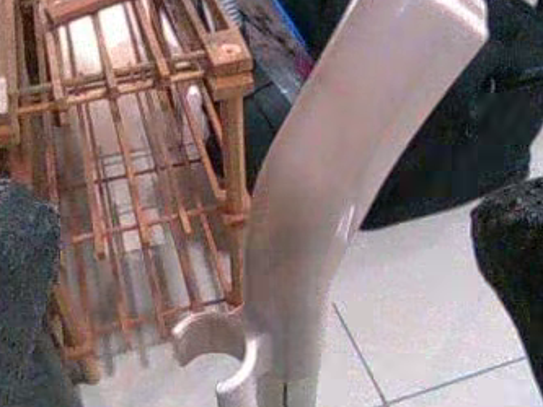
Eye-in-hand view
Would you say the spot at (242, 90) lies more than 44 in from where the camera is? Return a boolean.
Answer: false
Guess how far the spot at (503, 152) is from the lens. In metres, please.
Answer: Somewhere near 1.047 m.
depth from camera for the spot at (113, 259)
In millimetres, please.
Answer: Close to 978 mm.
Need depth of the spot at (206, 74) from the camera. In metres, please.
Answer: Looks like 0.590 m.
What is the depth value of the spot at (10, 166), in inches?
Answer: 22.1 in or so.
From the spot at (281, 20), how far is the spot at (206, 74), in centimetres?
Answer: Roughly 31.5 cm in a straight line.
